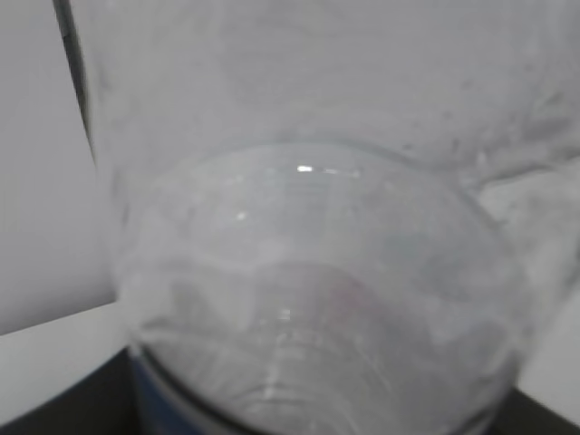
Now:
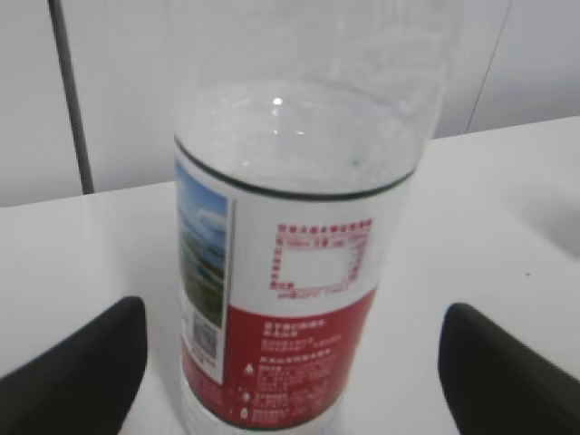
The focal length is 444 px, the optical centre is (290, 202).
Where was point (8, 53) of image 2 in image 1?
[57, 176]
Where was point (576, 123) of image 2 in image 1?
out of view
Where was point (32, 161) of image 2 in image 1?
[84, 269]
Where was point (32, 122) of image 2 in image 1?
[82, 235]
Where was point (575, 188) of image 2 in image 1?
out of view
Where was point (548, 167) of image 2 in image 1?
out of view
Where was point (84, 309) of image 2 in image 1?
out of view
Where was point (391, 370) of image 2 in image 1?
out of view
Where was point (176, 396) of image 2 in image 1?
out of view
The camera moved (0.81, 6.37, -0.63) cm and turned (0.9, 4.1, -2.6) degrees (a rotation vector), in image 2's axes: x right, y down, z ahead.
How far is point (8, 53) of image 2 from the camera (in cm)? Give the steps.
Same point in image 1: (57, 176)
Lens distortion: small
Corrected for the turn = (57, 176) rotated by (-0.9, -4.1, 2.6) degrees = (16, 170)
Disparity in y = 170 - 53 = 117 px
Pixels from centre = 170 - 202 = -32 px
Depth = (focal length · move down - pixels from centre · move ahead) / disparity = (444 · 6.37 - (-32) · (-0.63)) / 117 = (2828.28 - 20.16) / 117 = 2808.12 / 117 = 24.0 cm
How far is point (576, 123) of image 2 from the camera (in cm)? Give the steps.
Same point in image 1: out of view, so can't triangulate
Depth by eye ≈ 44.2 cm
